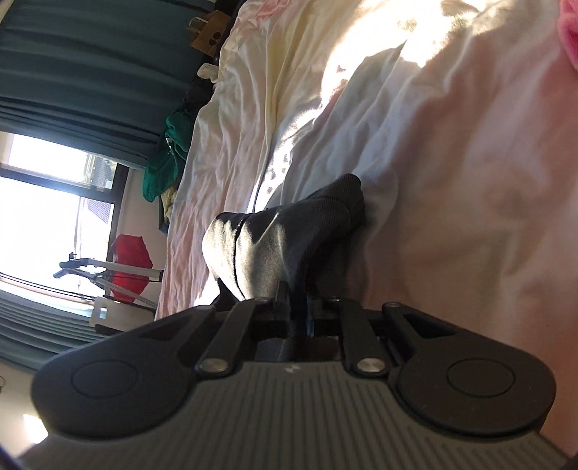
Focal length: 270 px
Q1. From where this photo was taken, how far away is the spot at column 363, row 88, in cm? Reply in plain English.
A1. About 22.2 centimetres.

Q2. Depth to the spot at column 408, row 257, please. Answer in cm. Reply in plain English.
A2. About 14.6 centimetres from the camera.

Q3. What is the distance between the spot at column 363, row 88 and the spot at column 119, row 301, measured point to point, in cm? Reply in plain English.
A3. Best guess: 153.8 centimetres.

Q4. From where this photo was taken, how far away is the spot at column 119, row 301, in cm? Reply in plain English.
A4. About 122.4 centimetres.

